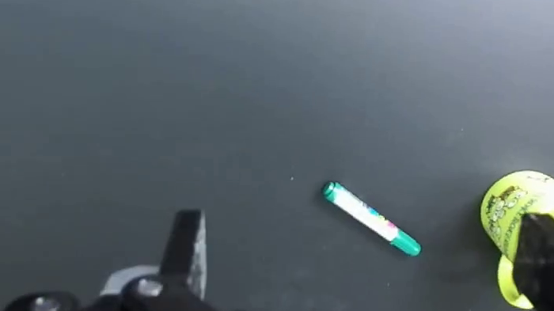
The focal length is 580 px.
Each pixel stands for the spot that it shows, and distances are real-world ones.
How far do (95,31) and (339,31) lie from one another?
0.774 ft

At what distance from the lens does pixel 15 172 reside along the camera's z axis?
597 millimetres

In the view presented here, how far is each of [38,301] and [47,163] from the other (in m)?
0.529

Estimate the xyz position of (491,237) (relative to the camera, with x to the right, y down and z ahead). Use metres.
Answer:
(0.215, 0.082, 0.590)

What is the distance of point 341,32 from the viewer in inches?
22.04

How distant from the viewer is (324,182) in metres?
0.601

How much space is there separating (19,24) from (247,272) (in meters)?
0.342

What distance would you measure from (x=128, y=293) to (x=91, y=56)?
1.624 feet

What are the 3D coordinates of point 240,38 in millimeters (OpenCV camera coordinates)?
(-35, -113, 561)

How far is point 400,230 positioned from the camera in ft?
1.981

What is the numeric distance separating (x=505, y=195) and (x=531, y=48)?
142 millimetres

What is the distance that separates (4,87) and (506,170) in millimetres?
513

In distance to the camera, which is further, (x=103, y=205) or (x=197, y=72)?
(x=103, y=205)

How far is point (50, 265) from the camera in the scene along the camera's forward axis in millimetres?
626

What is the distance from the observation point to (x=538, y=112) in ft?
1.909

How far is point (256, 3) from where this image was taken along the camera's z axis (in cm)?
55.2

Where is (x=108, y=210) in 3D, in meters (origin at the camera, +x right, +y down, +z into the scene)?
(-0.180, 0.059, 0.609)

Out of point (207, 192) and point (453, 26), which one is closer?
point (453, 26)

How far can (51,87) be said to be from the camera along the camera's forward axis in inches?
22.56

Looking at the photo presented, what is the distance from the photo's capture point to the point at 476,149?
59.2cm
